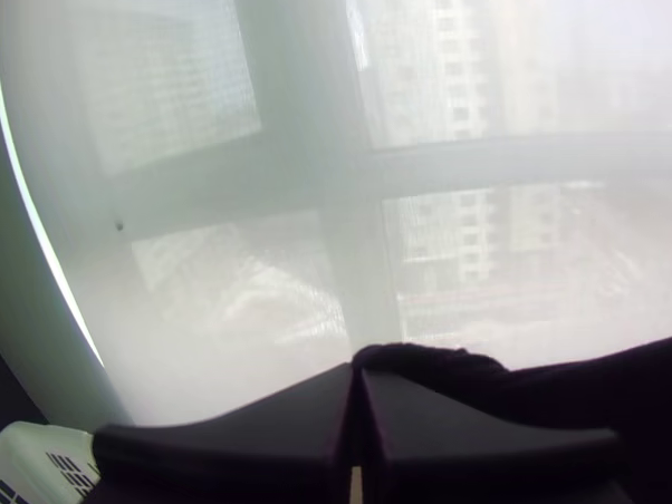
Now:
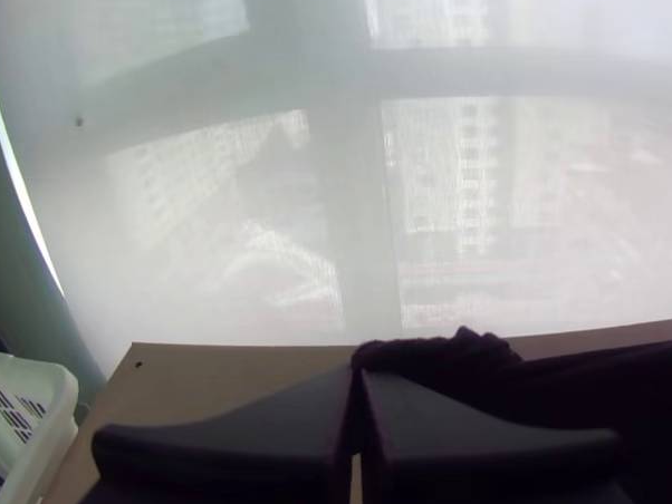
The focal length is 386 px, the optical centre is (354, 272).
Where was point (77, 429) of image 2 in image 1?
hidden
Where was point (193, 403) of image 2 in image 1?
hidden
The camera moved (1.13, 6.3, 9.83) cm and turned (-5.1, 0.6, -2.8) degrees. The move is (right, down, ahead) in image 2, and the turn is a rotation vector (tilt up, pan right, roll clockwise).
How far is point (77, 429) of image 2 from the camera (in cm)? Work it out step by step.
In image 1: hidden, so can't triangulate
Depth by eye ≈ 22.1 cm
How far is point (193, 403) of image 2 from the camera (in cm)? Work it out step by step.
In image 1: hidden, so can't triangulate
Depth by eye ≈ 23.8 cm
